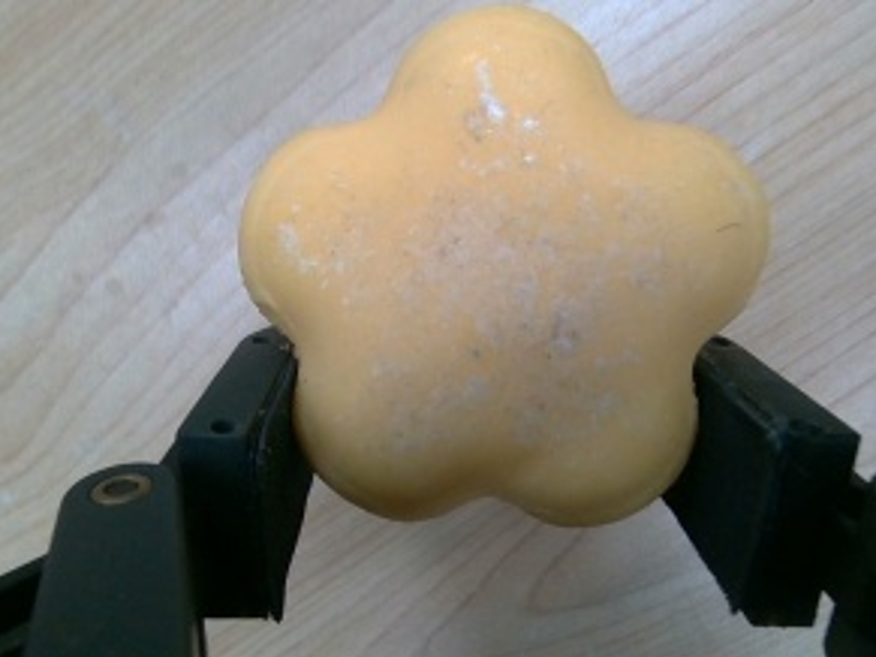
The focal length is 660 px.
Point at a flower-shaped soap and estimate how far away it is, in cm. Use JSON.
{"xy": [501, 245], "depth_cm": 7.5}
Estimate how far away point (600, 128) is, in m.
0.076
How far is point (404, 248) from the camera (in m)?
0.077
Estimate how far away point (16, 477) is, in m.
0.154
